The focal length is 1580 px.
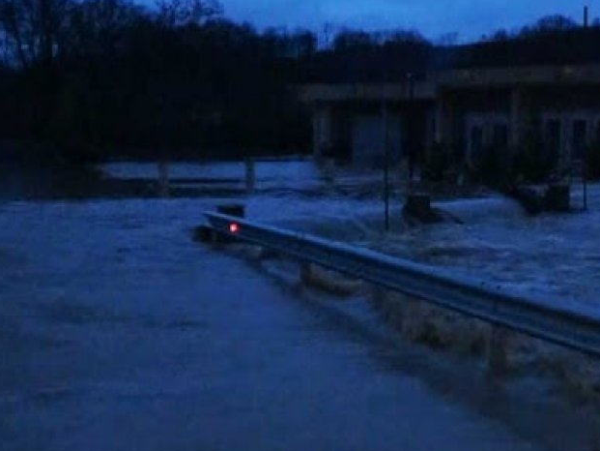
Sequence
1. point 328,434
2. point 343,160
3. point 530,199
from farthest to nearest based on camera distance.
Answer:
1. point 343,160
2. point 530,199
3. point 328,434

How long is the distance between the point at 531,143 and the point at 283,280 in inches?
1157

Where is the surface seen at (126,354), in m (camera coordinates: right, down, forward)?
(-1.33, 0.99, 12.15)

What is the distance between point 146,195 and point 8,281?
20.6 m

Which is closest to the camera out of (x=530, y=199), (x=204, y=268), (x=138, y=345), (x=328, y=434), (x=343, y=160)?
(x=328, y=434)

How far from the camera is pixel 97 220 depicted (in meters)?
28.4

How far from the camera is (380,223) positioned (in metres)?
26.2

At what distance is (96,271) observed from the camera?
18905 millimetres

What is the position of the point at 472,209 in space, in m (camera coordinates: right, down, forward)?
(3.25, -0.30, 29.67)

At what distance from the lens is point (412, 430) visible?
9.17 meters

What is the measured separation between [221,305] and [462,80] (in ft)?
175

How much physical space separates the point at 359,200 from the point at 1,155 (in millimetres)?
34177

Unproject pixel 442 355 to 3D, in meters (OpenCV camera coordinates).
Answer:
(1.07, 0.98, 11.89)

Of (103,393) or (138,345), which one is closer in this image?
(103,393)

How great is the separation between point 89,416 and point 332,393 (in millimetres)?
1684

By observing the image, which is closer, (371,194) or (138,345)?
(138,345)

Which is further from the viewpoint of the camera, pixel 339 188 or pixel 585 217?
pixel 339 188

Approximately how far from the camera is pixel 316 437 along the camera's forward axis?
354 inches

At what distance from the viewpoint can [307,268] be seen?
1713cm

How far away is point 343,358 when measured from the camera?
38.9ft

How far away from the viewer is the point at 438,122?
69.8 metres

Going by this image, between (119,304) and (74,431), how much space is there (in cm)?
628

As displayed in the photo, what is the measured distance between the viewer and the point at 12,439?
901 cm
